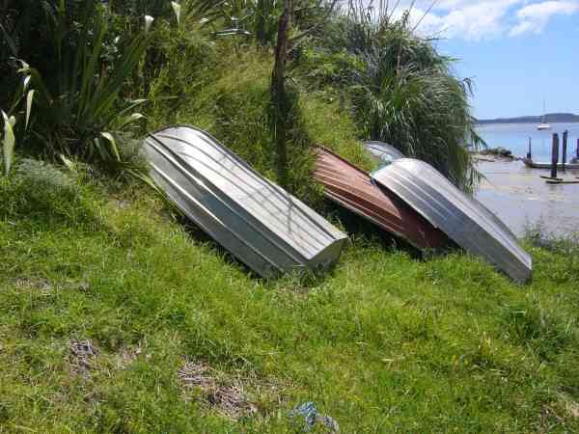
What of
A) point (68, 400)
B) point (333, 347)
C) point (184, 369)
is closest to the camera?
point (68, 400)

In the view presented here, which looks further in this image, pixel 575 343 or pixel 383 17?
pixel 383 17

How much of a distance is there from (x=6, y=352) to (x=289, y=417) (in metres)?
1.20

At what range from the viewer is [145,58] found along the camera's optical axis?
235 inches

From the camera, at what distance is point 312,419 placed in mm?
2789

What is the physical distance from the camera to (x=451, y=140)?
31.0 feet

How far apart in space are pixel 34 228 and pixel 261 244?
4.60 ft

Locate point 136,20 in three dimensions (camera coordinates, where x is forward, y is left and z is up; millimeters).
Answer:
(5852, 1384, 1777)

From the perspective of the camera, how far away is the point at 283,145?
19.8ft

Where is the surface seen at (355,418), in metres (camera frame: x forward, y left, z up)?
(2.95, -0.30, -0.92)

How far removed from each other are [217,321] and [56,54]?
8.59 feet

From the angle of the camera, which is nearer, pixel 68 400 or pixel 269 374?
pixel 68 400

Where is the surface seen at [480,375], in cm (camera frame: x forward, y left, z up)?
(356, -105, -87)

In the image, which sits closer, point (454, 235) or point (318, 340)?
point (318, 340)

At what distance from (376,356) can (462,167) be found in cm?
664

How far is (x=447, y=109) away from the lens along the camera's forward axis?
31.3 ft

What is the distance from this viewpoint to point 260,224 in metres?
4.24

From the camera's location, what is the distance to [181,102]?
593 cm

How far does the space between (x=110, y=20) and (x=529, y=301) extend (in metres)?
4.03

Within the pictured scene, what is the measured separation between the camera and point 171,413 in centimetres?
260

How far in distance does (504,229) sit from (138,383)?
14.2 ft

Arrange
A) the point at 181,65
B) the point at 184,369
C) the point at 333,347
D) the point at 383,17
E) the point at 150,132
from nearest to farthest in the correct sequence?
the point at 184,369 → the point at 333,347 → the point at 150,132 → the point at 181,65 → the point at 383,17

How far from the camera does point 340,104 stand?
8.67m
